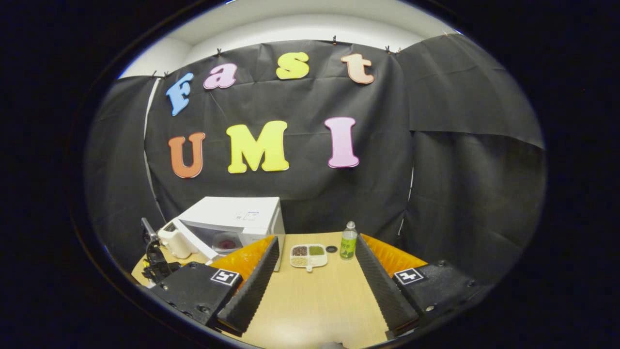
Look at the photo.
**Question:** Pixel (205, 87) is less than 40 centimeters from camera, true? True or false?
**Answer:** False

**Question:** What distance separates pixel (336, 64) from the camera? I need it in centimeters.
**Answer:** It's about 63.7 centimeters away.

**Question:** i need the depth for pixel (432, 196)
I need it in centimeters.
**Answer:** That's 63.4 centimeters.

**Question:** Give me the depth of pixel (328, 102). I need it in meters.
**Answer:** 0.707 meters from the camera.

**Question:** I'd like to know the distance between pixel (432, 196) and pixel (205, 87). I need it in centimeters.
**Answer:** That's roughly 148.9 centimeters.

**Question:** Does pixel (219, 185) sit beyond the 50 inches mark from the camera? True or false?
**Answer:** False

